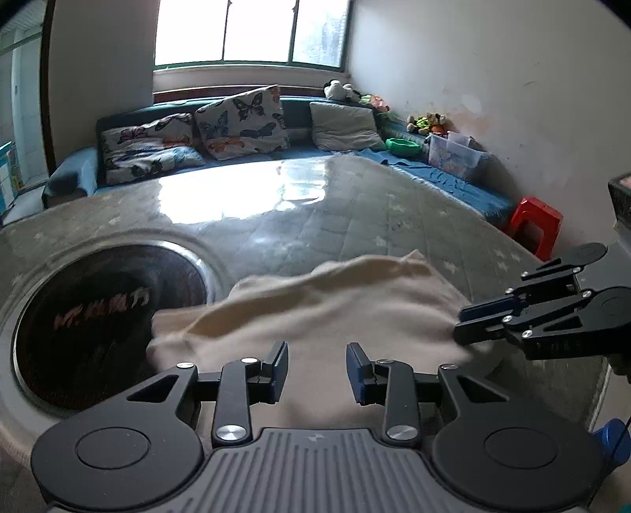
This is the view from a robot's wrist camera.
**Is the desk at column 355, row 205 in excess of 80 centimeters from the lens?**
No

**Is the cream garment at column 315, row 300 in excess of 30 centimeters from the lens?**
No

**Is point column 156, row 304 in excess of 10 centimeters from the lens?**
Yes

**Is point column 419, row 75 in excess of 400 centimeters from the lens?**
No

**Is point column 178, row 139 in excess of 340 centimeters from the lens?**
No

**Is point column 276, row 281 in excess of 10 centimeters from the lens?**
Yes

